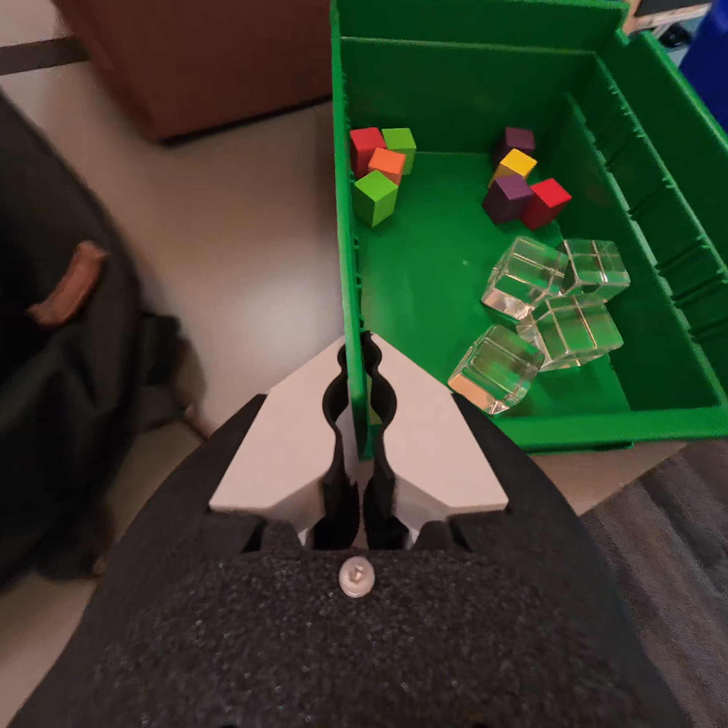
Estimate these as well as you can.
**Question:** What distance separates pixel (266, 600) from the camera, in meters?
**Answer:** Maybe 0.047 m.

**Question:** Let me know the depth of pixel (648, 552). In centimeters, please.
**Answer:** Approximately 113.1 cm.

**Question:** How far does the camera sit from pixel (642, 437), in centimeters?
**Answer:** About 14.5 cm.

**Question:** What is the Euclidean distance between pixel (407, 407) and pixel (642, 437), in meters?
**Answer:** It's about 0.133 m.

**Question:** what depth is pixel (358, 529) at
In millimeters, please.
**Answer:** 176 mm or so.

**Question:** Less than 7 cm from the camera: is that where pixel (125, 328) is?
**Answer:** no

